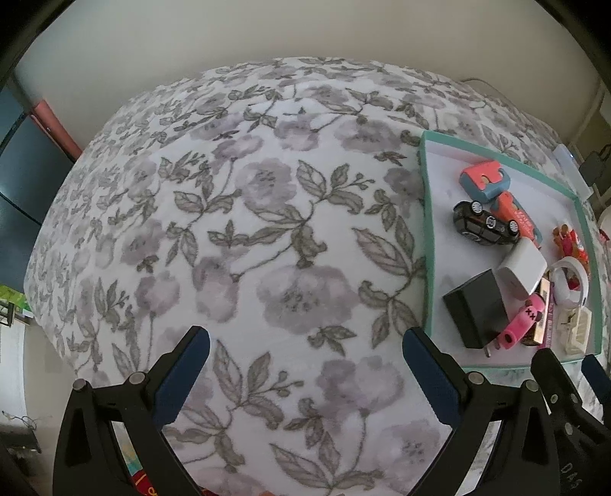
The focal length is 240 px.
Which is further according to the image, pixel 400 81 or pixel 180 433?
pixel 400 81

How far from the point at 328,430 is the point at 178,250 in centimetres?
21.8

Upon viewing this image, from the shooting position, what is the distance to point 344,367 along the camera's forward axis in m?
0.16

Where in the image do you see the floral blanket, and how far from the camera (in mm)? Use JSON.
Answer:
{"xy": [229, 229], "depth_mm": 220}

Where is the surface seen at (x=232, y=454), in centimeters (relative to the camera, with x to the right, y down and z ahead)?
(-6.1, 16.4, 14.3)

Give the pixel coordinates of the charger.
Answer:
(523, 267)

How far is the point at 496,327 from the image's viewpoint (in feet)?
0.42

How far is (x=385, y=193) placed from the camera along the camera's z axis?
214 mm

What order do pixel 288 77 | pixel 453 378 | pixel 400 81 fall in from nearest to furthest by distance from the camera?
pixel 453 378 < pixel 400 81 < pixel 288 77

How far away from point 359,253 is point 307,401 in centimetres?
12.9

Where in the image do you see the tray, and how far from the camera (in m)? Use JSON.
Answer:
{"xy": [430, 245], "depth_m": 0.166}

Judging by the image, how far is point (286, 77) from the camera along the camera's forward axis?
0.33 meters

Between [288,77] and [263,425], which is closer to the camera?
[263,425]

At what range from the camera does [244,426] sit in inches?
6.02

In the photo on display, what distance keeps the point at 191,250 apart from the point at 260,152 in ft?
0.45

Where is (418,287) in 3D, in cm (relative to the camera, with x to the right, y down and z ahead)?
(9.5, 2.1, 17.8)

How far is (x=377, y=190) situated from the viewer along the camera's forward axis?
0.709ft

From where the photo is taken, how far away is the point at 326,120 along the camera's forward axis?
25.5 cm

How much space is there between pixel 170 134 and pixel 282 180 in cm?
25.9

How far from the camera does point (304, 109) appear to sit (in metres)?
0.27
